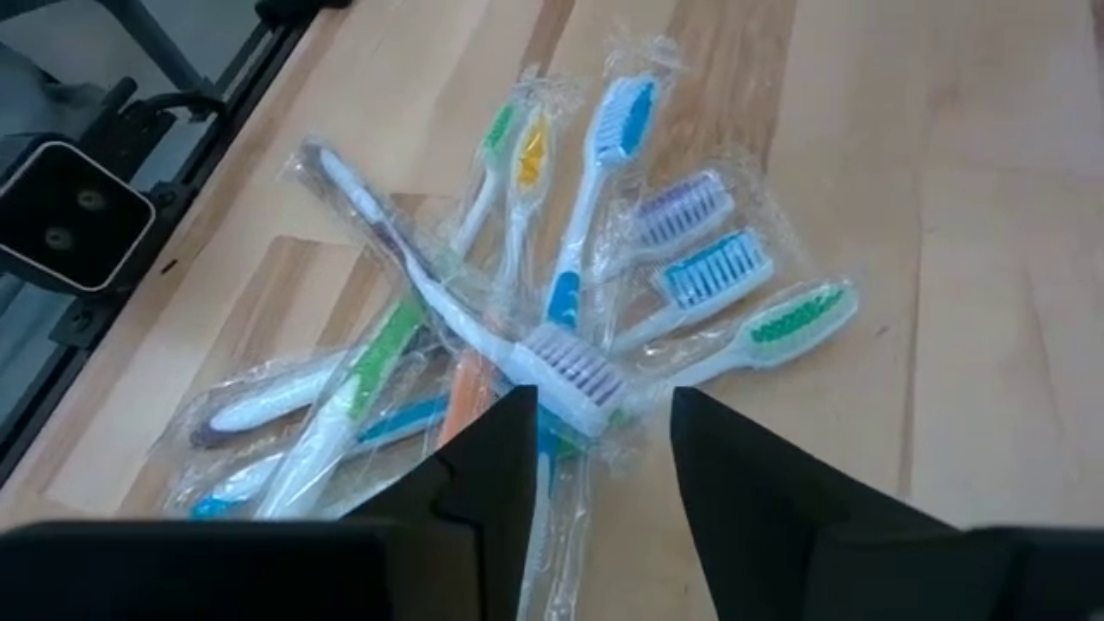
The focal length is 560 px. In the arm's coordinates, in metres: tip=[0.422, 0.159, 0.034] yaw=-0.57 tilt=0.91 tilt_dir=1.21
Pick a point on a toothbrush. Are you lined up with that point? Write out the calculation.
Toothbrush: pixel (721, 273)
Where the gripper would land if it went straight down: (635, 465)
Gap right in the image ≈ 0.028 m
Gap up in the image ≈ 0.047 m
Image right, in the arm's axes = (cos(yaw), sin(yaw)) = (cos(-0.57), sin(-0.57)) = (0.842, -0.540)
Image up, in the arm's axes = (-sin(yaw), cos(yaw)) = (0.540, 0.842)
Move = gap right × image right + gap up × image up = 0.028 × (0.842, -0.540) + 0.047 × (0.540, 0.842) = (0.049, 0.024) m
Goal = tip + move = (0.422, 0.159) + (0.049, 0.024) = (0.471, 0.183) m
Distance to move = √(0.049² + 0.024²) = 0.055 m
Lined up (within 0.02 m)? 0.055 ≥ 0.02, so no
